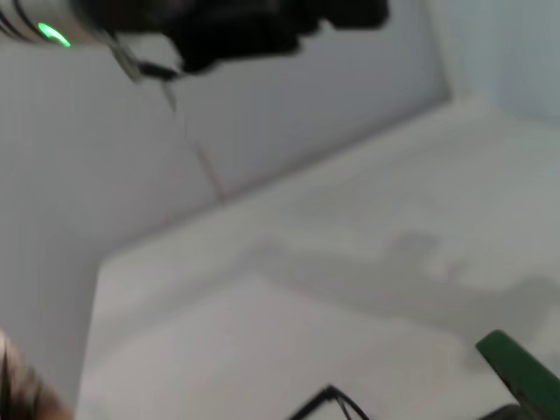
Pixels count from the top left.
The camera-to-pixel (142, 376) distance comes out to 0.492 m.
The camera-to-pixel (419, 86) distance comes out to 0.801 m.
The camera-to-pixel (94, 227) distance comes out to 0.760 m.
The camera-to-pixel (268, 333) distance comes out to 0.477 m.
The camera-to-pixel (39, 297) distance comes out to 0.757 m.
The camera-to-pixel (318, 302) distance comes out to 0.488 m.
